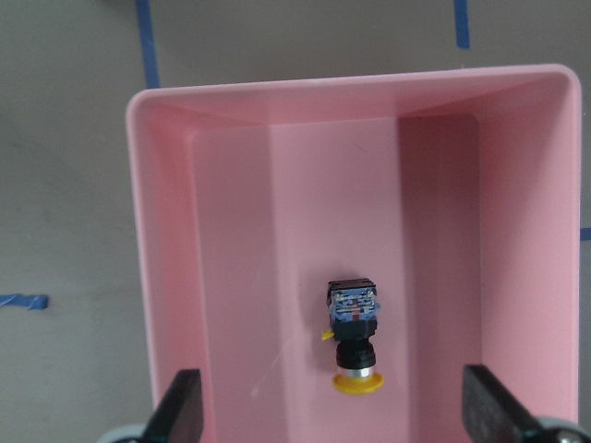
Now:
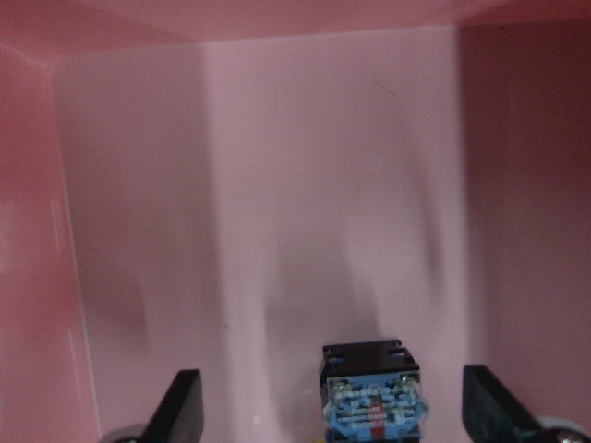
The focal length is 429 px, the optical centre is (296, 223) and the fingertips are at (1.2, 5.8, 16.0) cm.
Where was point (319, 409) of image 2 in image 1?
[326, 311]
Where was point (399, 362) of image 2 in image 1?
[366, 284]
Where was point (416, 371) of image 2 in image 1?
[374, 287]
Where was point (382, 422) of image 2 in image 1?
[358, 312]
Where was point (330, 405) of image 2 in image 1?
[332, 304]
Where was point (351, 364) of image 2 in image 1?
[343, 285]
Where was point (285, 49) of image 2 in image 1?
[310, 128]
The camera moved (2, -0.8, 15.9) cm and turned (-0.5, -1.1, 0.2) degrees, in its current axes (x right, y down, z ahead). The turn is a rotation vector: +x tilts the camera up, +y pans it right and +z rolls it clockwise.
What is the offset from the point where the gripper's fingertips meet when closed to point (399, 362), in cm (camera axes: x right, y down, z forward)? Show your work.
Same point in image 1: (366, 284)
Lens distortion: small
Without the rotation = (366, 284) rotated by (0.5, 1.1, -0.2) degrees = (375, 280)
Disparity in y = 280 − 362 = -82 px
Pixels from centre = 280 − 223 = 57 px
Depth = (focal length × move down − pixels from centre × move ahead) ÷ disparity = (429 × (-0.8) − 57 × 15.9) ÷ (-82) = (-343.2 − 906.3) ÷ (-82) = -1249.5 ÷ (-82) = 15.2 cm
Right of the camera = (x − centre x) × depth ÷ focal length = (399 − 296) × 15.2 ÷ 429 = 3.6 cm
Down from the camera = (y − centre y) × depth ÷ focal length = (362 − 223) × 15.2 ÷ 429 = 4.9 cm
Offset = (right, down, depth) − fingertips = (3.6, 4.9, 15.2) − (1.2, 5.8, 16.0) = (2.4, -0.9, -0.8) cm
Would the fingertips close on that exact spot? maybe
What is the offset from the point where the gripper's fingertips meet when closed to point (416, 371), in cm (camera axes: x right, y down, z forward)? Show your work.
Same point in image 1: (374, 287)
Lens distortion: small
Without the rotation = (374, 287) rotated by (0.5, 1.1, -0.2) degrees = (383, 283)
Disparity in y = 283 − 371 = -88 px
Pixels from centre = 283 − 223 = 60 px
Depth = (focal length × move down − pixels from centre × move ahead) ÷ disparity = (429 × (-0.8) − 60 × 15.9) ÷ (-88) = (-343.2 − 954) ÷ (-88) = -1297.2 ÷ (-88) = 14.7 cm
Right of the camera = (x − centre x) × depth ÷ focal length = (416 − 296) × 14.7 ÷ 429 = 4.1 cm
Down from the camera = (y − centre y) × depth ÷ focal length = (371 − 223) × 14.7 ÷ 429 = 5.1 cm
Offset = (right, down, depth) − fingertips = (4.1, 5.1, 14.7) − (1.2, 5.8, 16.0) = (2.9, -0.7, -1.3) cm
Would the fingertips close on that exact spot? maybe
